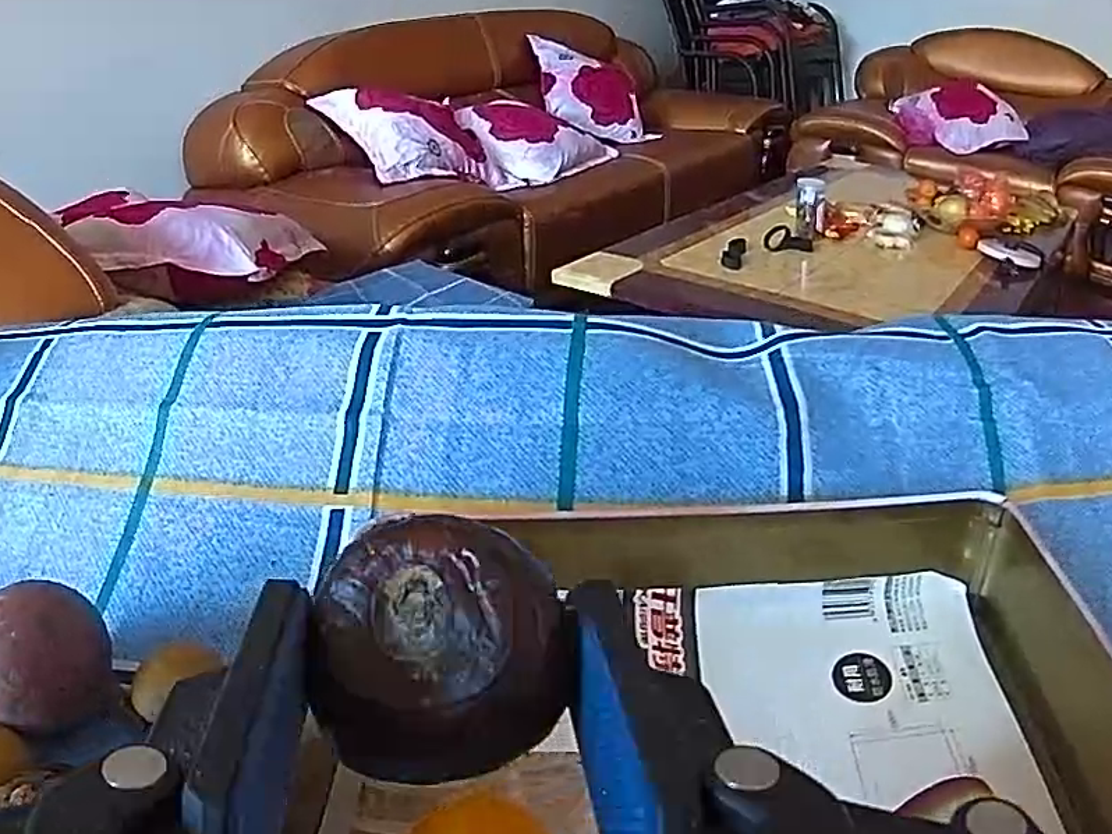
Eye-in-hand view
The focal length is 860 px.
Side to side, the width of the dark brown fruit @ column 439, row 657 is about 0.035 meters.
